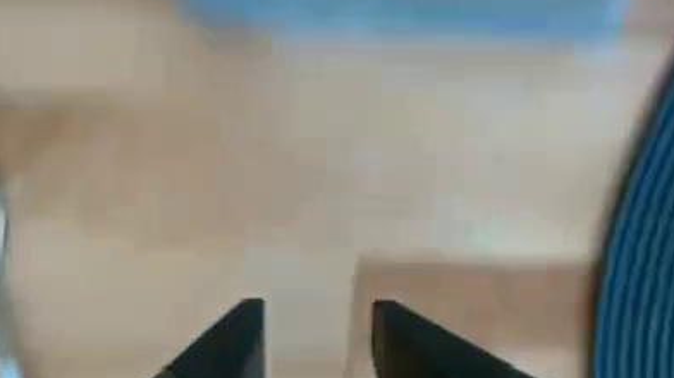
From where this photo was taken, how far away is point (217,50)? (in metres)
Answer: 0.16 m
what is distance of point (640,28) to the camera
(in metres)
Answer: 0.18 m
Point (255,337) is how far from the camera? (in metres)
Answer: 0.09 m
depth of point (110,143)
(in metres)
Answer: 0.15 m
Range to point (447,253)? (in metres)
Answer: 0.18 m
